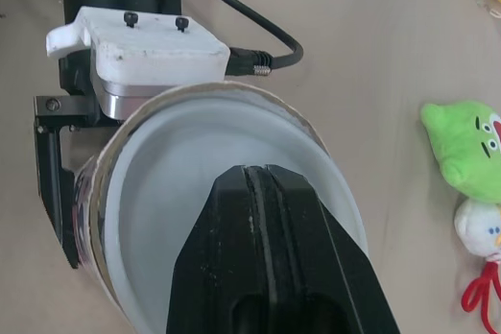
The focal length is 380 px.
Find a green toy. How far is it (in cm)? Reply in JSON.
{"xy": [480, 163], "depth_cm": 32.6}
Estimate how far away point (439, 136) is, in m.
0.343
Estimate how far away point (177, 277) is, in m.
0.062
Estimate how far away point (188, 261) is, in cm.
6.4
